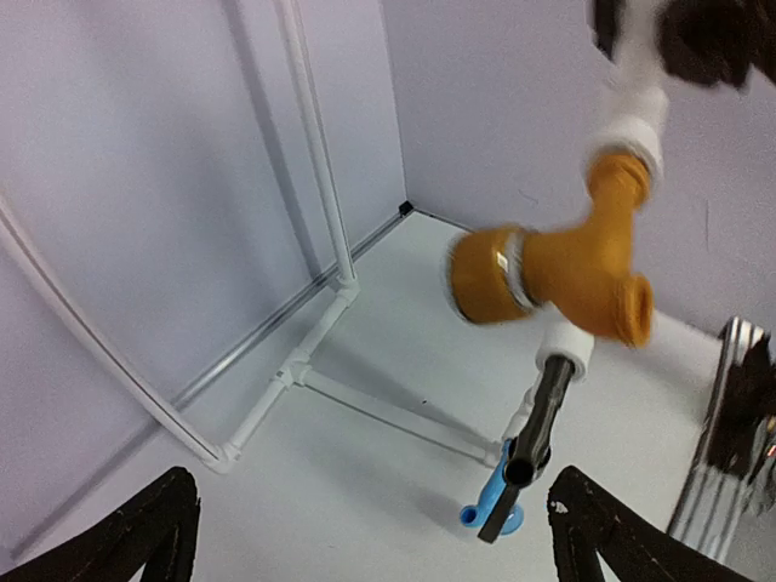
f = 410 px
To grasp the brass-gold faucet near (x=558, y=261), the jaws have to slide right.
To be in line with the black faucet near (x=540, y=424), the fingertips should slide 9.6 cm right.
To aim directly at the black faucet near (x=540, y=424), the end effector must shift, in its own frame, down.
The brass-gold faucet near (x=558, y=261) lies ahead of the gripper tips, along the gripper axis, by 5.1 cm.
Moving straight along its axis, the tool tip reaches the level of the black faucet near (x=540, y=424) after 10.5 cm.
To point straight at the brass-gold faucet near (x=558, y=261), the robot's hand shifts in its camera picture up.
